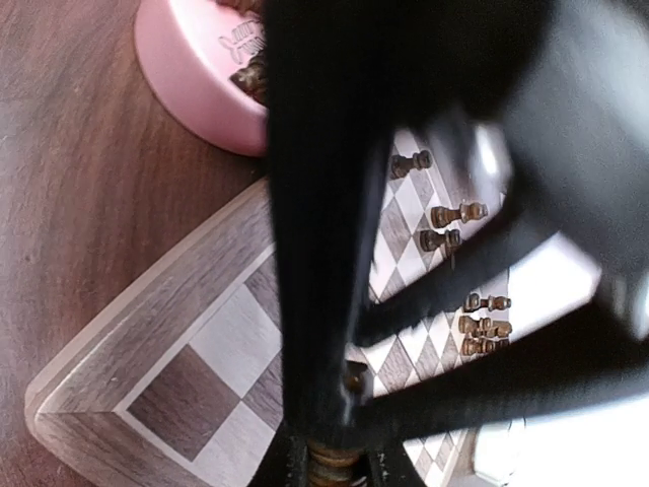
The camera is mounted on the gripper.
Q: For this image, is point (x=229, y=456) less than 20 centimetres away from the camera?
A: yes
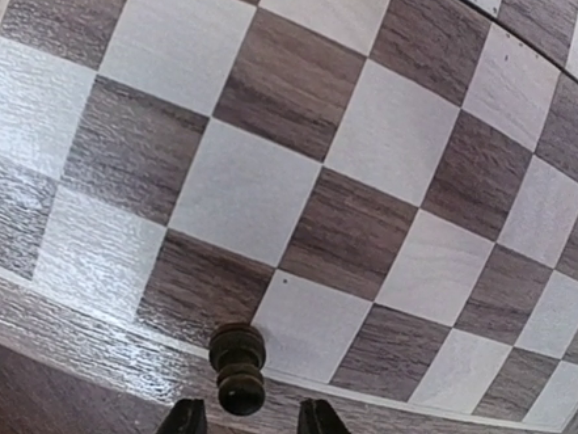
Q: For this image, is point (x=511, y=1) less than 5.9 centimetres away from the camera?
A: no
